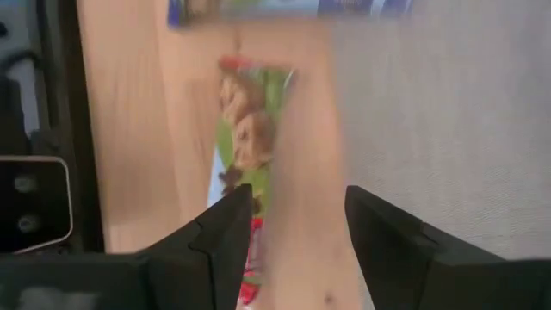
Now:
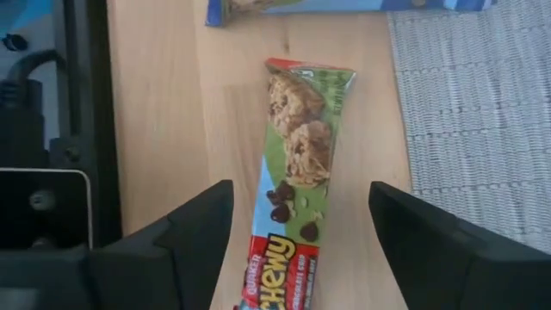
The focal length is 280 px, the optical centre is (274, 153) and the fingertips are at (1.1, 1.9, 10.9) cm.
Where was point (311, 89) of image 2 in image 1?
[255, 86]
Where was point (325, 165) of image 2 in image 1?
[267, 150]
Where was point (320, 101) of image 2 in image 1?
[262, 96]
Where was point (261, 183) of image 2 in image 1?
[214, 167]
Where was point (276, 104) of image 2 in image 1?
[225, 99]
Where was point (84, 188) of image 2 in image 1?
[64, 174]
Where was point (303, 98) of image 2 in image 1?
[248, 94]
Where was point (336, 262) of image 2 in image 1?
[280, 230]
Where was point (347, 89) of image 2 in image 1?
[286, 86]
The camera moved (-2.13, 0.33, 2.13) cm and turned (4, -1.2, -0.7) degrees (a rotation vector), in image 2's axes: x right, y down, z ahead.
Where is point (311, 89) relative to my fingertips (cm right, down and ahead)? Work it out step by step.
Same point in image 1: (255, 86)
Lens distortion: small
Corrected for the turn = (255, 86) rotated by (-4, 1.2, 0.7) degrees = (262, 106)
Parallax in x = 262 - 311 = -49 px
Pixels from centre = 262 - 274 = -12 px
Depth = (focal length * move right - pixels from centre * move ahead) / parallax = (280 * (-2.13) - (-12) * 2.13) / (-49) = (-596.4 - (-25.56)) / (-49) = -570.84 / (-49) = 11.6 cm
Right of the camera = (x - centre x) * depth / focal length = (311 - 274) * 11.6 / 280 = 1.5 cm
Down from the camera = (y - centre y) * depth / focal length = (89 - 153) * 11.6 / 280 = -2.7 cm
From the fingertips = (right, down, depth) - fingertips = (1.5, -2.7, 11.6) - (1.1, 1.9, 10.9) = (0.4, -4.6, 0.7) cm
Between the fingers? no
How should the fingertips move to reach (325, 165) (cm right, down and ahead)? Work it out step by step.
Same point in image 1: (267, 150)
Lens distortion: small
Corrected for the turn = (267, 150) rotated by (-4, 1.2, 0.7) degrees = (273, 170)
Parallax in x = 273 - 325 = -52 px
Pixels from centre = 273 - 274 = -1 px
Depth = (focal length * move right - pixels from centre * move ahead) / parallax = (280 * (-2.13) - (-1) * 2.13) / (-52) = (-596.4 - (-2.13)) / (-52) = -594.27 / (-52) = 11.4 cm
Right of the camera = (x - centre x) * depth / focal length = (325 - 274) * 11.4 / 280 = 2.1 cm
Down from the camera = (y - centre y) * depth / focal length = (165 - 153) * 11.4 / 280 = 0.5 cm
From the fingertips = (right, down, depth) - fingertips = (2.1, 0.5, 11.4) - (1.1, 1.9, 10.9) = (1.0, -1.4, 0.5) cm
Between the fingers? maybe
